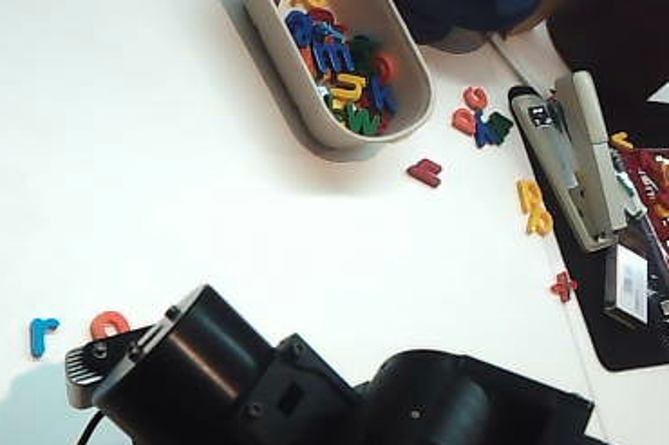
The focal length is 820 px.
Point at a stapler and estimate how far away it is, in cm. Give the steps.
Location: (561, 129)
Endpoints: (553, 98), (612, 244)
Span in pixels = sqrt((612 - 553)^2 + (244 - 98)^2) = 157 px
Actual span: about 14.5 cm
Depth = focal length * actual span / span in pixels = 820 * 14.5 / 157 = 75.7 cm
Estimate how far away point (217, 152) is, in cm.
59.6
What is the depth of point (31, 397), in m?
0.47
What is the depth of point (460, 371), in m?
0.25
